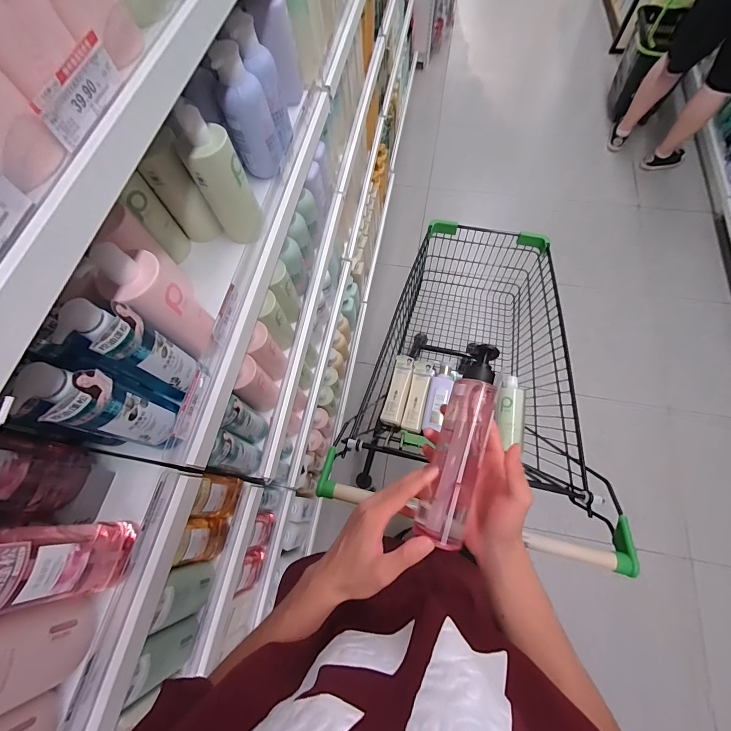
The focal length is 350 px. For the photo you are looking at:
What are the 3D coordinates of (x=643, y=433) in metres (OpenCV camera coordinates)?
(1.212, 0.297, 1.508)

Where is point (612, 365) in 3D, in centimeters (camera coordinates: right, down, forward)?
(114.2, 0.1, 160.2)

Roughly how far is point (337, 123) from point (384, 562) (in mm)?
1188

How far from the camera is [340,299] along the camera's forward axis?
1.327m

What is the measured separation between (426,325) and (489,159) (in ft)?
5.031

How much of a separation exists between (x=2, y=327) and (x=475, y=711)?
1.367 feet

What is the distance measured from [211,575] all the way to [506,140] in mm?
2643

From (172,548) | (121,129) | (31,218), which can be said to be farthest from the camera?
(172,548)

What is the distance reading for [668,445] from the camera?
1.477 m

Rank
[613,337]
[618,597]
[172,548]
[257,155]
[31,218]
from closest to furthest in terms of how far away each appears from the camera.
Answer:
[31,218]
[172,548]
[257,155]
[618,597]
[613,337]

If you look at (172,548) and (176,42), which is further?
(172,548)

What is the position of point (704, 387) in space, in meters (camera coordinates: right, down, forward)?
(1.479, 0.097, 1.512)

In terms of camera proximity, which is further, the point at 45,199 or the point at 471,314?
the point at 471,314

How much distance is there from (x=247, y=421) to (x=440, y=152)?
7.427 feet

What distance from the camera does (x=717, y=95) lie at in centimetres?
167.4

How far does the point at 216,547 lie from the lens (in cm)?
71.1

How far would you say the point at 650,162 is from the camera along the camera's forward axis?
2.013 metres

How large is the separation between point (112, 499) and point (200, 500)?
0.135m

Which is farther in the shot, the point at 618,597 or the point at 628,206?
the point at 628,206

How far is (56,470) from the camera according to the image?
438mm

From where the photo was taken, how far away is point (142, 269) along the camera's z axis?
43.2 centimetres

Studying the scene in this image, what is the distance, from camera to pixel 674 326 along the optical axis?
160.7cm

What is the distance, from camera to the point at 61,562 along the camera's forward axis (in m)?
0.361
